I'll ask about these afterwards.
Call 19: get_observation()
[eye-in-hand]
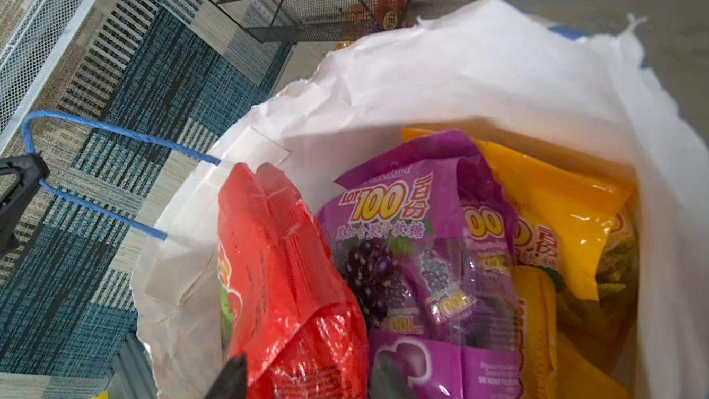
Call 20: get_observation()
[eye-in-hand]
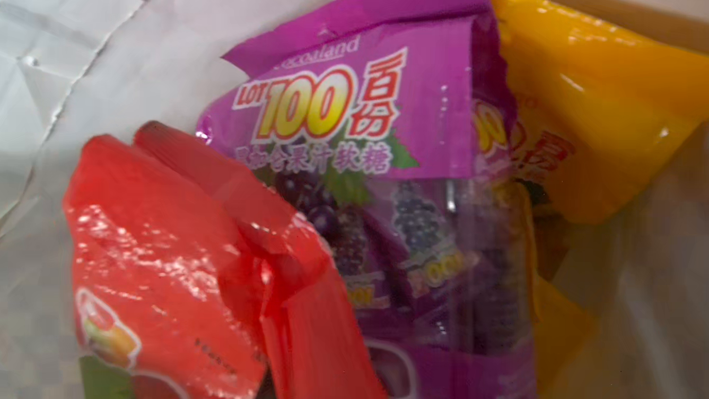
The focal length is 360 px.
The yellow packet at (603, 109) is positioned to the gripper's right.
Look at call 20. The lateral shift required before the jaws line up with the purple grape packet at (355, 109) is 0.7 inches to the right.
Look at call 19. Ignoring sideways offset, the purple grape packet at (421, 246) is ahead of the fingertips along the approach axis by 3.6 inches.
